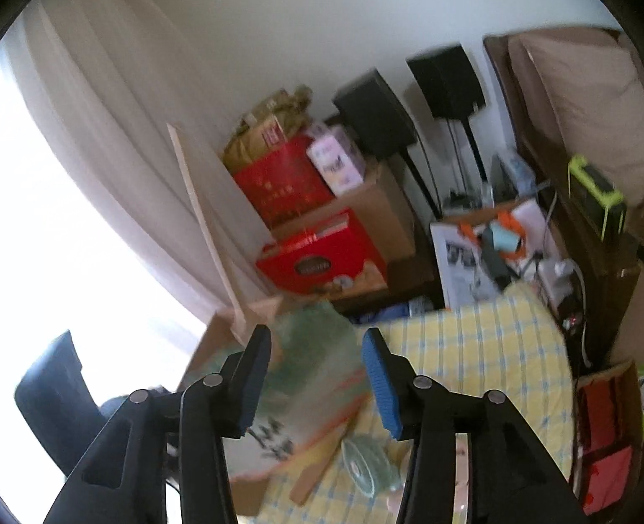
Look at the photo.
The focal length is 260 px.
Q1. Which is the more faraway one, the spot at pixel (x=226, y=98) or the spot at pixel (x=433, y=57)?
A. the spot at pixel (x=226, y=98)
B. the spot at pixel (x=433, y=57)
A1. A.

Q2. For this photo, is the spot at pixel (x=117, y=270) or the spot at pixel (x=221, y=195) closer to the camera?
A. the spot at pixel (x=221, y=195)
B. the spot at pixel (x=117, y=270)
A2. B.

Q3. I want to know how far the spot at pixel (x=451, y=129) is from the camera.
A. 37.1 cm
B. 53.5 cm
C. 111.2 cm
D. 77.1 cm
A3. D.

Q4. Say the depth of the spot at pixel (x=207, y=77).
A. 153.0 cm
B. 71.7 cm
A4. B.

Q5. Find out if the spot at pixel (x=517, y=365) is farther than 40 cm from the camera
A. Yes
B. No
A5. B.

